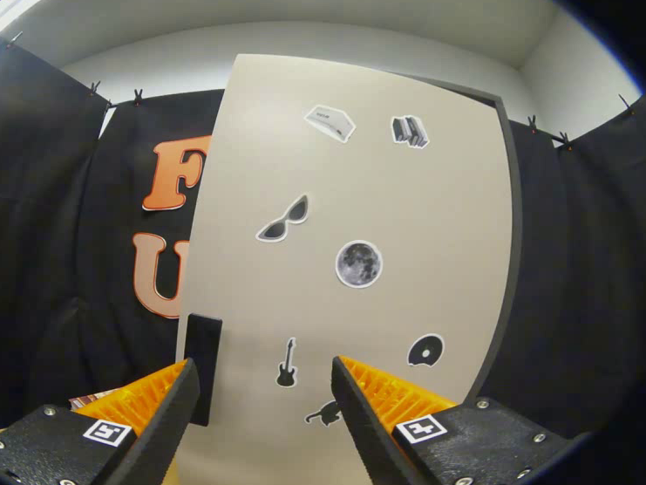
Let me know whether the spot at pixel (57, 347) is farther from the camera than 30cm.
Yes.
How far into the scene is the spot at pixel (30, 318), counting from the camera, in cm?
56.8
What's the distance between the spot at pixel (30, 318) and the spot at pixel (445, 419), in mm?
1192
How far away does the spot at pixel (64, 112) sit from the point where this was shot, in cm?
65.5
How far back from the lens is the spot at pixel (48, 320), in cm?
64.3
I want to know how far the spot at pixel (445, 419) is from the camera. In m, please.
0.074
